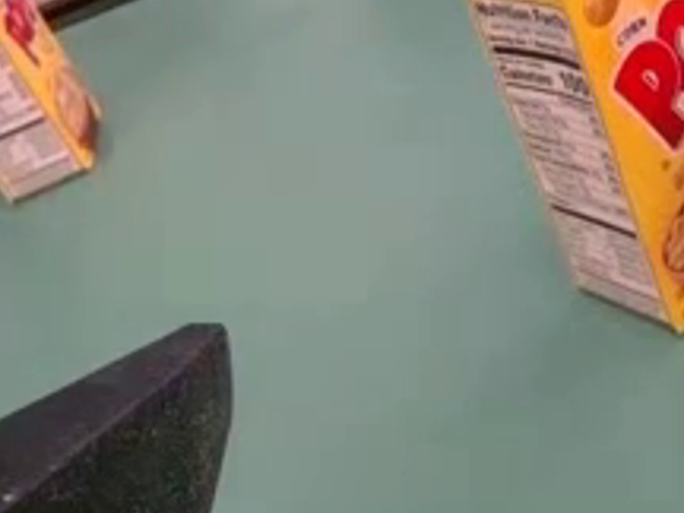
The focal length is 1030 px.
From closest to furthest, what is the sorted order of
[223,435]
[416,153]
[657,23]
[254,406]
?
1. [223,435]
2. [657,23]
3. [254,406]
4. [416,153]

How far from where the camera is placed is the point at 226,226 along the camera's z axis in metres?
0.43

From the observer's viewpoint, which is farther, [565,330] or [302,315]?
[302,315]

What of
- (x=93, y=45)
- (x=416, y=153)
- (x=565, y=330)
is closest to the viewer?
(x=565, y=330)

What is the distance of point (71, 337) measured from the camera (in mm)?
417

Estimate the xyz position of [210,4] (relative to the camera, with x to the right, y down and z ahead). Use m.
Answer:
(-0.080, -0.158, 0.660)

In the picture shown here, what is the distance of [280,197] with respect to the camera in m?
0.43

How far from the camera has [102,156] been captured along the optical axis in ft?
1.79

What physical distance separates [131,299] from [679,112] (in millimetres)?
244

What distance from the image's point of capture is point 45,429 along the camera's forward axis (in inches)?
3.34

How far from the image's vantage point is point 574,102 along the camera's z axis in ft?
0.79

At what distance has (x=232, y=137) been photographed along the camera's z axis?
0.50 metres

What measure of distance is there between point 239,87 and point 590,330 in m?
0.30

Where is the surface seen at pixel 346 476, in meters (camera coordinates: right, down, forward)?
(0.002, 0.061, 0.292)

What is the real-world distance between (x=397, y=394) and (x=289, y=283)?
8.5cm

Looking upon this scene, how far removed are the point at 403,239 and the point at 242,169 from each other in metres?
0.12

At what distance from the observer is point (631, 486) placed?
24.5 cm

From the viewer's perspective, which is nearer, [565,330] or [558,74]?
[558,74]

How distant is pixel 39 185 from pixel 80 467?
0.48m

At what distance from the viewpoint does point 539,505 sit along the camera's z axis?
0.833ft

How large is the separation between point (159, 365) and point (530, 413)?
0.20 meters

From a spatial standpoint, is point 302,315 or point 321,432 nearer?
point 321,432

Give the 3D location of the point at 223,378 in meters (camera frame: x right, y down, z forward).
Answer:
(-0.012, 0.012, 0.109)
